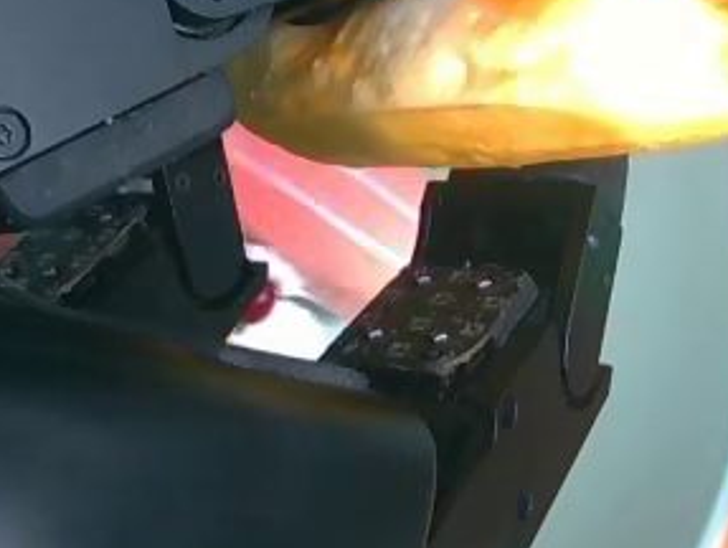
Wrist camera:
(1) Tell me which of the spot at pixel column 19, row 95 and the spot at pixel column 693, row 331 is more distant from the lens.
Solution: I think the spot at pixel column 693, row 331.
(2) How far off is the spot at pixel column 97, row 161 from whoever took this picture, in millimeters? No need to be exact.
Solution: Looks like 104 millimeters.
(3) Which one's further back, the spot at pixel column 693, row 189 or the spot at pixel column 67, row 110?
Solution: The spot at pixel column 693, row 189 is the farther one.
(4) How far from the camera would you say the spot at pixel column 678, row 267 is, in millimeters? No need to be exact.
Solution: 230 millimeters, roughly.
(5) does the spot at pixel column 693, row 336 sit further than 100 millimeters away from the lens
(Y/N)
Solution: Y
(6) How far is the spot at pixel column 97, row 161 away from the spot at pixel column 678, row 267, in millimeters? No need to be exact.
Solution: That's roughly 162 millimeters.
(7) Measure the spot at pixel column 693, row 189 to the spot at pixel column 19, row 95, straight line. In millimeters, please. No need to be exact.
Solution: It's about 171 millimeters.
